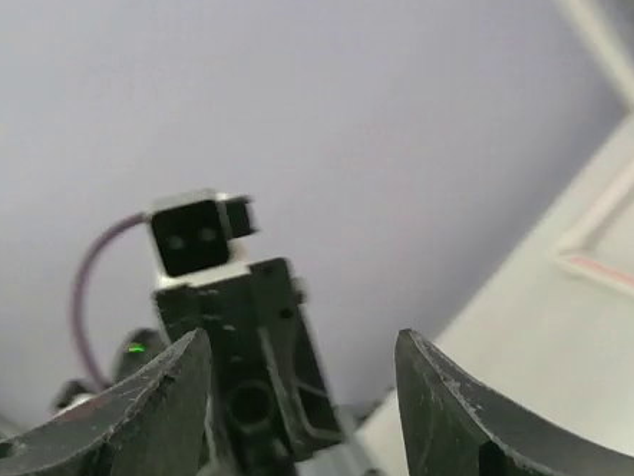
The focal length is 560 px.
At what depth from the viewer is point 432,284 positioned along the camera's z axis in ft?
2.759

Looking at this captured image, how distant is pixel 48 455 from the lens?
0.226 ft

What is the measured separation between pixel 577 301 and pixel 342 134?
14.12 inches

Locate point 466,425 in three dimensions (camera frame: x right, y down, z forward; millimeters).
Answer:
(23, 29, 85)

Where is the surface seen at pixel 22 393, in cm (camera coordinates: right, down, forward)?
(-38.7, 20.4, 72.5)

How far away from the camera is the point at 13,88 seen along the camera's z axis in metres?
0.645

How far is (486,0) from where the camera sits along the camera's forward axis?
0.768 m

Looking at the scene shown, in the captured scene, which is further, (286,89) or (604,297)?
(286,89)

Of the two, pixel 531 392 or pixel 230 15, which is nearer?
pixel 531 392

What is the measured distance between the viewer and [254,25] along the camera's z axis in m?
0.699

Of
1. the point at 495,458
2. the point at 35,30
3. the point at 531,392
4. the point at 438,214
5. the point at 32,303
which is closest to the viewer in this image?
the point at 495,458

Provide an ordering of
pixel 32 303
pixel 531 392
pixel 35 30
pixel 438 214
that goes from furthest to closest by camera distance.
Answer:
pixel 438 214, pixel 32 303, pixel 35 30, pixel 531 392

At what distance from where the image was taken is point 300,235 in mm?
774

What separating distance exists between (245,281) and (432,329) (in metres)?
0.588

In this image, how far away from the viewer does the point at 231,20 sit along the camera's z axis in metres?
0.691

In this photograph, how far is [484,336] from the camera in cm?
71.1

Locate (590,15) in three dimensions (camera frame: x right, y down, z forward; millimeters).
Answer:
(290, -236, 602)

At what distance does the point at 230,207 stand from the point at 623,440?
41.3 centimetres

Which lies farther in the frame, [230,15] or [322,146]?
[322,146]

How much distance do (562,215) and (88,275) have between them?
62.6 centimetres

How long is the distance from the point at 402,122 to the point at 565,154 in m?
0.272

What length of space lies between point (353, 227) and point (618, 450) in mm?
426

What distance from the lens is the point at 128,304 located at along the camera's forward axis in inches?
28.72
